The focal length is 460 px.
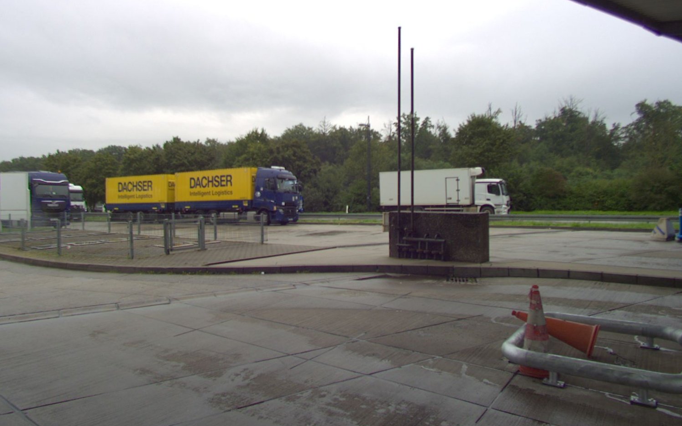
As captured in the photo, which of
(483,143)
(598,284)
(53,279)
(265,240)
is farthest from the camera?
(483,143)

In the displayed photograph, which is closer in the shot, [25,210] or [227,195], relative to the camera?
[25,210]

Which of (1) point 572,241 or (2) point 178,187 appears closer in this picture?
(1) point 572,241

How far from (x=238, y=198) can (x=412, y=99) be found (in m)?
23.3

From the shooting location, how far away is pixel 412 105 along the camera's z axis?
10.3 m

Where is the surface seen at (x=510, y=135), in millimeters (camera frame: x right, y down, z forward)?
(15748, -7096, 44213)

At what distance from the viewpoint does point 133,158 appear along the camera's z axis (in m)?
60.0

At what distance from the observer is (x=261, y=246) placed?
537 inches

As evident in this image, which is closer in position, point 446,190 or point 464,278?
point 464,278

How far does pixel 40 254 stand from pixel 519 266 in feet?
39.6

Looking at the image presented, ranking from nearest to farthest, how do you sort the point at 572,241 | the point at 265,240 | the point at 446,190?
1. the point at 265,240
2. the point at 572,241
3. the point at 446,190

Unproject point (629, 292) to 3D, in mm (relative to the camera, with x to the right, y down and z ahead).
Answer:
(4484, 1201, 7614)

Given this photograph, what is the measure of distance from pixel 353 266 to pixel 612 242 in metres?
11.4

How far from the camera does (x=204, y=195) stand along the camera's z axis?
3324 cm

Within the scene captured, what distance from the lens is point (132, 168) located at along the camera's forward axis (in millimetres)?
59465

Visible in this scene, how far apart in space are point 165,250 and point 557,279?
31.5 ft

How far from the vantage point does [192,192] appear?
33.9 meters

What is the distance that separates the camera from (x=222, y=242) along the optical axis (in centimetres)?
1500

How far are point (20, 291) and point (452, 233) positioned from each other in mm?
8476

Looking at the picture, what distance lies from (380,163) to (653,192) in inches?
913

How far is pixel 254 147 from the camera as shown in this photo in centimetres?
5335

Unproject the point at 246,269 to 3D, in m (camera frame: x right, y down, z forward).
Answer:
(-1.98, 1.15, 9.46)

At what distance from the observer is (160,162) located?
2279 inches
